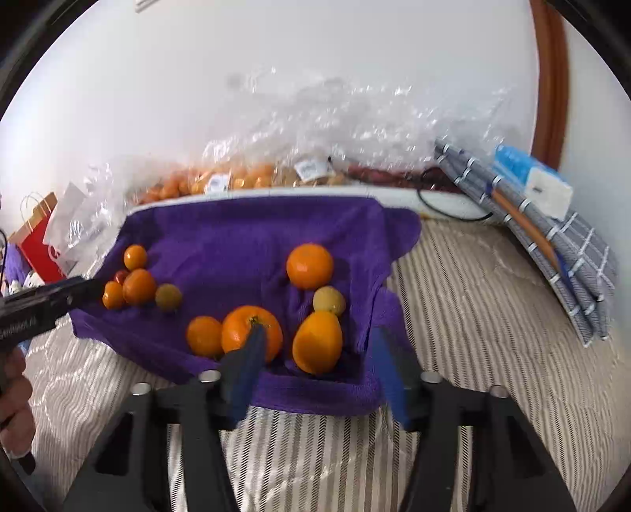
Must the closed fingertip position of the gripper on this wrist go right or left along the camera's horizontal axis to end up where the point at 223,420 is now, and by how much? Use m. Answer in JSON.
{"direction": "left", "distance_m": 0.028}

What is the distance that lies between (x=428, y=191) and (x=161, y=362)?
1.075 feet

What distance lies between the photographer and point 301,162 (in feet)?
1.07

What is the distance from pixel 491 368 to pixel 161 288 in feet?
0.96

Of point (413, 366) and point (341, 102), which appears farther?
point (341, 102)

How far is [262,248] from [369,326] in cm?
14.8

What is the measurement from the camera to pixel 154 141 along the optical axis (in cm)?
39.1

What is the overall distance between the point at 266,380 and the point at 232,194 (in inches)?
10.01

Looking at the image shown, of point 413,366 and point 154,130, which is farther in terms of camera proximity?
point 154,130

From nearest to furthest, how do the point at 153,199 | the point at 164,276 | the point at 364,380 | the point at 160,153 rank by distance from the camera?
the point at 364,380 < the point at 164,276 < the point at 153,199 < the point at 160,153

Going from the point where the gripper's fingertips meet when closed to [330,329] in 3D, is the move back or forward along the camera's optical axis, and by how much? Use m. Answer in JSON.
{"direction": "forward", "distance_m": 0.019}

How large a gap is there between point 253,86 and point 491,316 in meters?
0.48

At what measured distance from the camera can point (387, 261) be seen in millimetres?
183

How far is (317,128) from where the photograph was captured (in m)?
0.34

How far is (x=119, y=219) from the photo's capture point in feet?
0.96

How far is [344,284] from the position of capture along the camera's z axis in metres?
0.20

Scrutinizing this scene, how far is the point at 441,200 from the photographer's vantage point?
0.26 metres

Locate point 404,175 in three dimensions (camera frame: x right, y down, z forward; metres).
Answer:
(0.110, -0.121, 0.287)

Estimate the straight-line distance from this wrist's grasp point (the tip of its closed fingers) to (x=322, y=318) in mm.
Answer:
25

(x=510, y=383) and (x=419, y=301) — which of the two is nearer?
(x=510, y=383)

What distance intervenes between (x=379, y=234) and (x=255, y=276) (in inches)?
4.75

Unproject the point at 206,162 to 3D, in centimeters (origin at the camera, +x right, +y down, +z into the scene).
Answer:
(-20.7, -19.4, 38.0)

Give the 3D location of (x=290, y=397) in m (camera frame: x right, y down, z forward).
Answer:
(-0.017, 0.074, 0.125)

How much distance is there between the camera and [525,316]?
0.543ft

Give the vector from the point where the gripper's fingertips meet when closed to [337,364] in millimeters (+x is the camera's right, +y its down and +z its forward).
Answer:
(11, 28, 25)

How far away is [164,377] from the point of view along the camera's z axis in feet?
0.50

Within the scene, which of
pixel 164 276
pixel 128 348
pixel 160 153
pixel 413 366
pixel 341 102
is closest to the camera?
pixel 413 366
